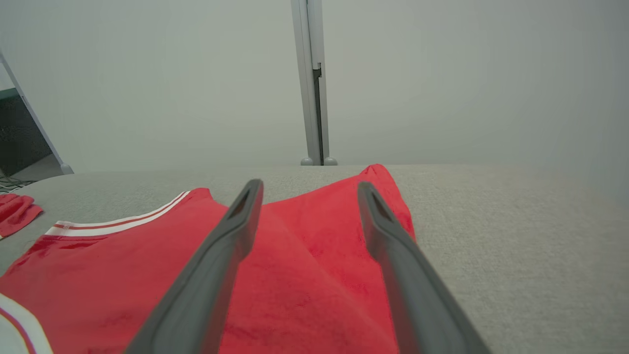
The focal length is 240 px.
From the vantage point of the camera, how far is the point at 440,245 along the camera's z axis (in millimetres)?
233

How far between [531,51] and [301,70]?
1.709 ft

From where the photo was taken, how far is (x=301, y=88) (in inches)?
24.56

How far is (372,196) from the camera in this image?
0.097 m

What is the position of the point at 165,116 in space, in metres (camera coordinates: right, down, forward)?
(-0.442, -0.176, 0.718)

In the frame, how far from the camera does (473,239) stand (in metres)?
0.235

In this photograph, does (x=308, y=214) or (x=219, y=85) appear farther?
(x=219, y=85)

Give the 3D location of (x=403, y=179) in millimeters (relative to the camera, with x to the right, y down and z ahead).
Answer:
(134, 7, 353)

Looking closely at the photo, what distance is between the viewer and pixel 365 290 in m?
0.187

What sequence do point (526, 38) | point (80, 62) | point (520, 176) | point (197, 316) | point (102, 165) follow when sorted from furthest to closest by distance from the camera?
1. point (102, 165)
2. point (80, 62)
3. point (526, 38)
4. point (520, 176)
5. point (197, 316)

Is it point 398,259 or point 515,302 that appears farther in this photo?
point 515,302

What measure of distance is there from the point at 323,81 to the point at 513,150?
1.741ft

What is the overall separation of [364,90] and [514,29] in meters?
0.337

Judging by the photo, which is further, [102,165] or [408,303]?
[102,165]

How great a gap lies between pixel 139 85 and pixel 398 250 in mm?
852

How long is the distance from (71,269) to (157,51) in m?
0.621

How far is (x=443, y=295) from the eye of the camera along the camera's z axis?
0.062 m

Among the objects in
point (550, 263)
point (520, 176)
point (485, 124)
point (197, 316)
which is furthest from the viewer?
point (485, 124)

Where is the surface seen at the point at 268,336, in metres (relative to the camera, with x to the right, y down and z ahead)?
(-0.029, 0.106, 0.154)

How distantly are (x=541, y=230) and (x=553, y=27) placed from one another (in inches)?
20.42

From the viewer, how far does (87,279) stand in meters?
0.198

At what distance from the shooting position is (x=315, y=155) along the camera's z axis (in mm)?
719

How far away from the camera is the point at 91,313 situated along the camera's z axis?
0.571ft
